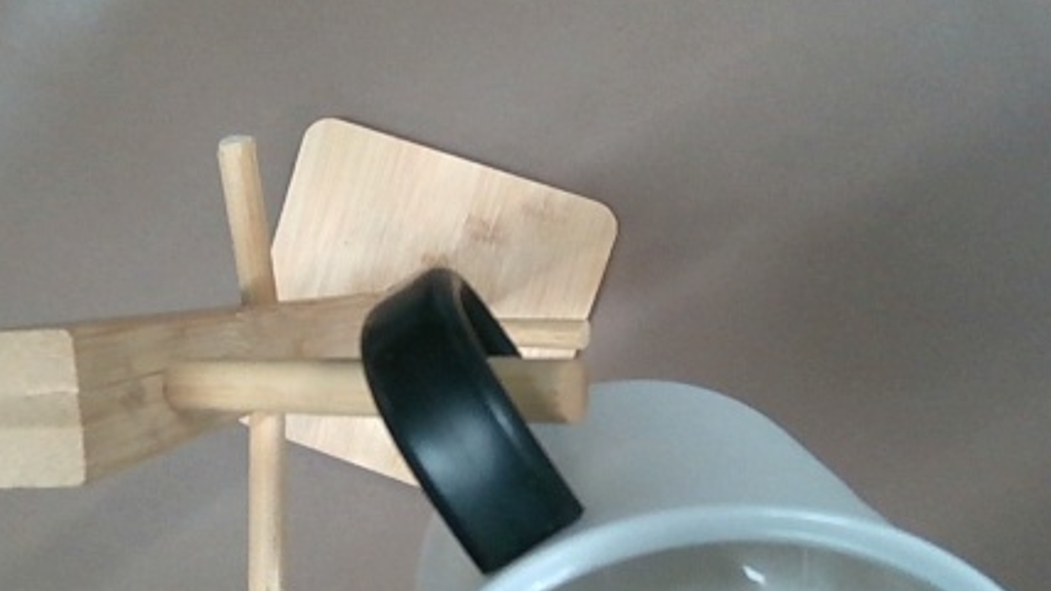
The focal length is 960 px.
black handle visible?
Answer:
Yep
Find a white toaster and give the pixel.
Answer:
White toaster not found
